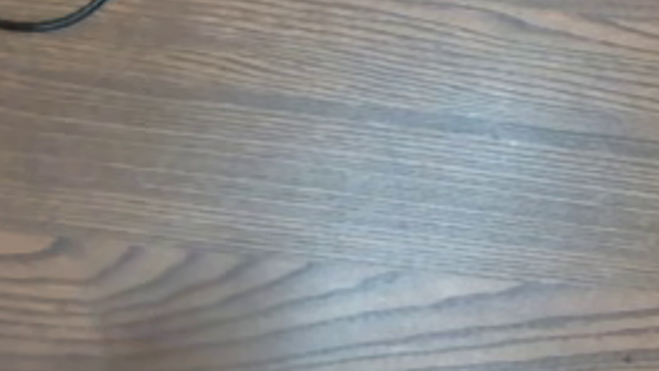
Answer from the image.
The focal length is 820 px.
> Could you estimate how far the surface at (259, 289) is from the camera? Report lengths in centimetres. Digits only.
44.5
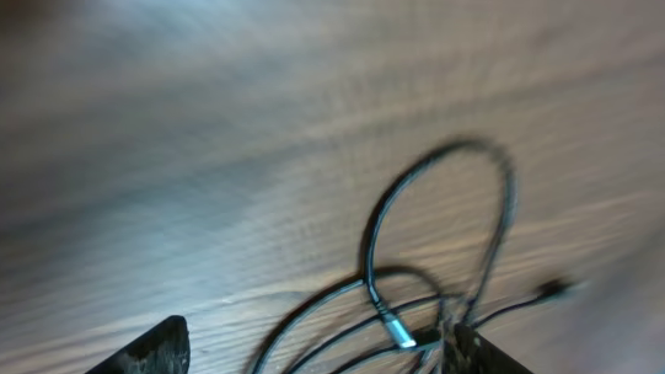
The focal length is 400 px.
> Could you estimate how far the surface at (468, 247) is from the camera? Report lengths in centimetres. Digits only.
26.2
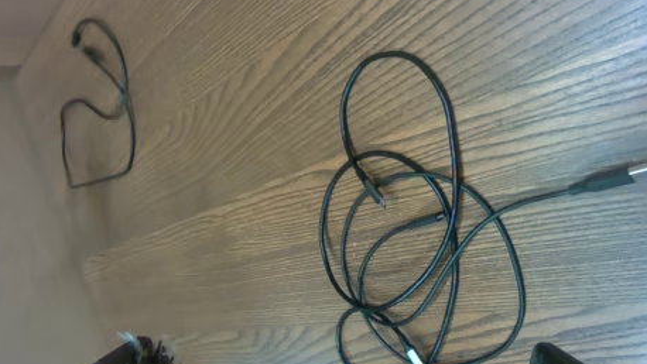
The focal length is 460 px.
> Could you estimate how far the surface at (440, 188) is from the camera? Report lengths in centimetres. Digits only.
36.4
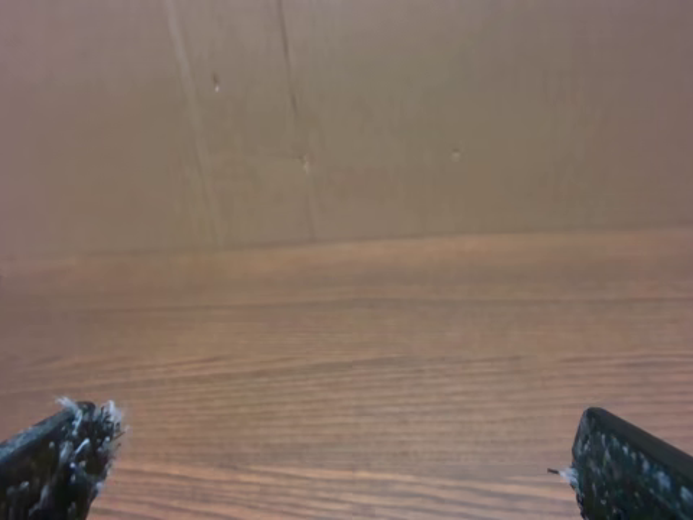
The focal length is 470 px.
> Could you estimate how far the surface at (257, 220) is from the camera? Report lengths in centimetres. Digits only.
66.3
